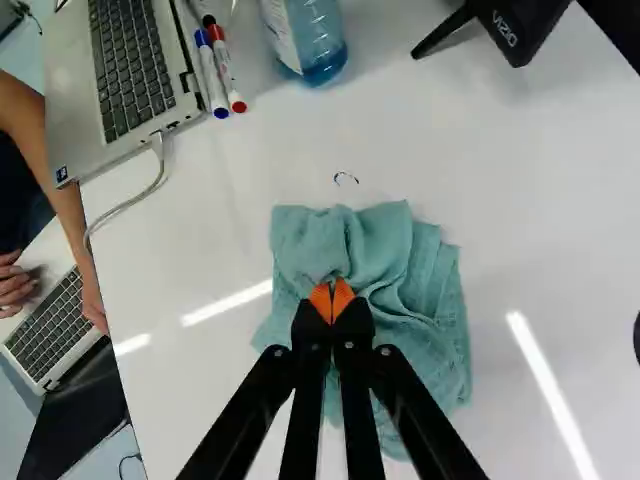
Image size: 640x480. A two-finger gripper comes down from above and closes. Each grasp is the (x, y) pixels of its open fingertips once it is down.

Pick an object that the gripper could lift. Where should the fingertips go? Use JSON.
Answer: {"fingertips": [[196, 112], [225, 70]]}

